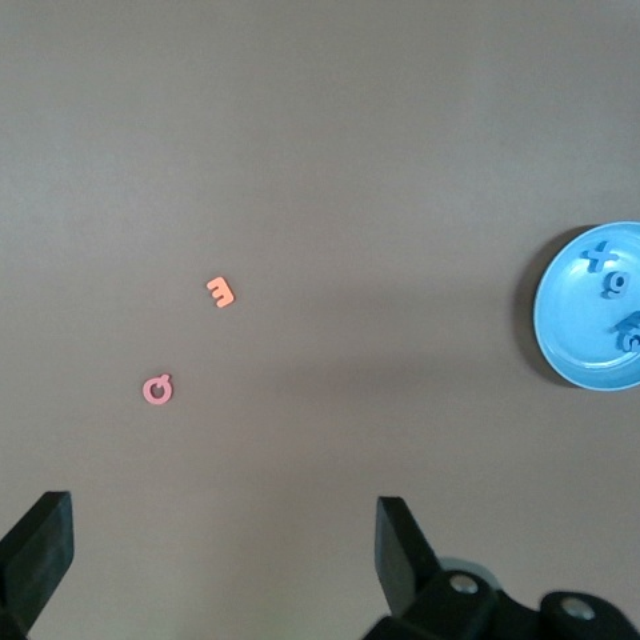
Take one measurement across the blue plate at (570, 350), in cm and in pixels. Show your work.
True size ~ 19.7 cm
Edge pixels: (606, 224), (606, 391)
Size in pixels = 391 - 224 = 167 px
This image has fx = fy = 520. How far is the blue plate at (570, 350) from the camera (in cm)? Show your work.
Depth = focal length * true size / size in pixels = 520 * 19.7 / 167 = 61.3 cm
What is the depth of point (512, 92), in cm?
57.5
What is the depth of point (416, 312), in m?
0.61
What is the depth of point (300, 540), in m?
0.65
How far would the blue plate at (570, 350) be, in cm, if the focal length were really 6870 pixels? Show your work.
Depth = focal length * true size / size in pixels = 6870 * 19.7 / 167 = 810.4 cm
